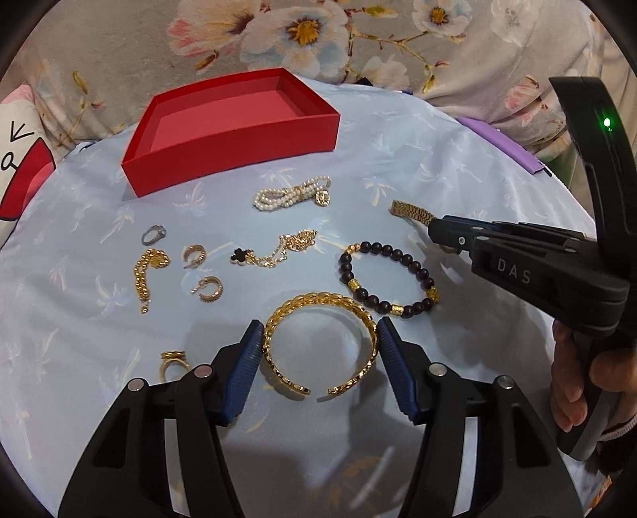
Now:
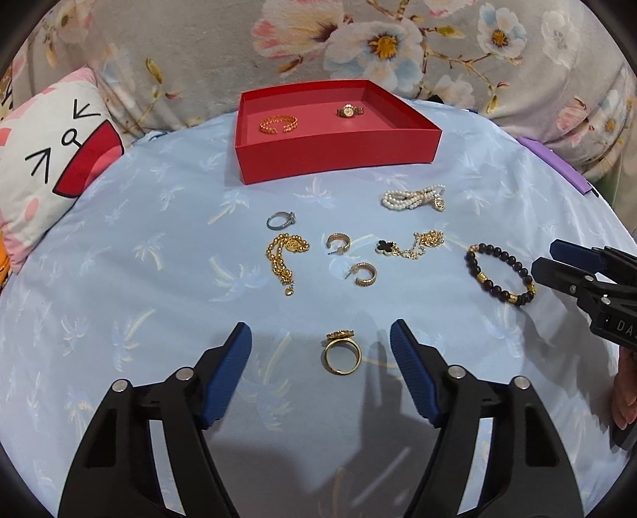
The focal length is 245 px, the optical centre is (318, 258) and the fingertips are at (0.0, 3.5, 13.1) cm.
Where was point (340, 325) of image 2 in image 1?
[179, 344]
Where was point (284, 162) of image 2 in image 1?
[172, 170]
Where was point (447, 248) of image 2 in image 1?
[319, 250]
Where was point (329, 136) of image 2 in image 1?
[216, 136]
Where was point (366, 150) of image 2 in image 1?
[257, 146]
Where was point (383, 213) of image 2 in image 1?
[253, 216]
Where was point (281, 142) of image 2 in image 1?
[166, 150]
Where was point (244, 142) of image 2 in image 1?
[133, 156]
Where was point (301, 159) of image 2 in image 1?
[189, 165]
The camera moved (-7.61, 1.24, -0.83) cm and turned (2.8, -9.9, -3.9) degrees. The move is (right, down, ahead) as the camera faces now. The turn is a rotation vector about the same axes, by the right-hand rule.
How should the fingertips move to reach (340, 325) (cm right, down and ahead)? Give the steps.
Match in image 1: (179, 344)
Lens distortion: too large to triangulate
Depth ≈ 13.9 cm
Right of the camera = (x - centre x) × depth / focal length = (340 - 318) × 13.9 / 245 = 1.2 cm
Down from the camera = (y - centre y) × depth / focal length = (325 - 258) × 13.9 / 245 = 3.8 cm
Offset = (right, down, depth) - fingertips = (1.2, 3.8, 13.9) - (0.0, 3.5, 13.1) = (1.2, 0.3, 0.8) cm
Between the fingers? maybe
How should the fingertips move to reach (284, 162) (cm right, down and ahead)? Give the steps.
Match in image 1: (172, 170)
Lens distortion: too large to triangulate
Depth ≈ 24.2 cm
Right of the camera ≈ -3.6 cm
Down from the camera ≈ -10.1 cm
Offset = (right, down, depth) - fingertips = (-3.6, -10.1, 24.2) - (0.0, 3.5, 13.1) = (-3.6, -13.6, 11.1) cm
Between the fingers? no
